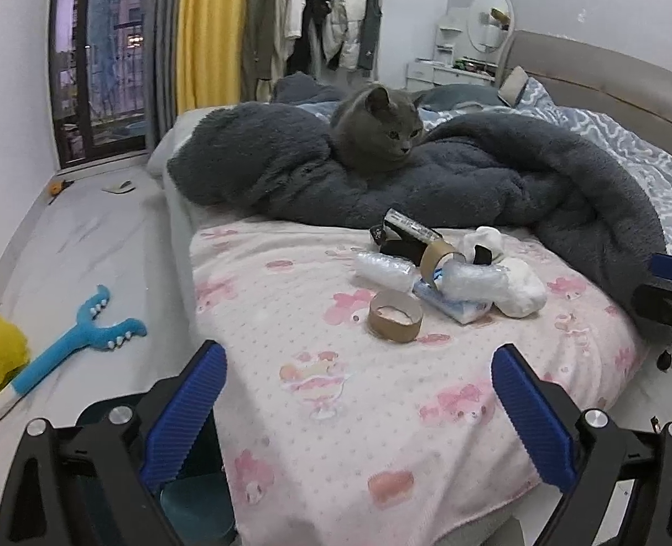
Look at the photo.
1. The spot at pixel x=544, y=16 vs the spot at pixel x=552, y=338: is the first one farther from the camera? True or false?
True
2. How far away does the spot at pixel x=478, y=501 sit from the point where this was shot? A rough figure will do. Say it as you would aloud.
Twenty centimetres
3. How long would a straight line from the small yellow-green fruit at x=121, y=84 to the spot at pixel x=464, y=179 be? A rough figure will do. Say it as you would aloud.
Not in frame
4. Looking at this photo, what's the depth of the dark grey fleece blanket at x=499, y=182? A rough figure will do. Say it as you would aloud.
Forty-eight centimetres
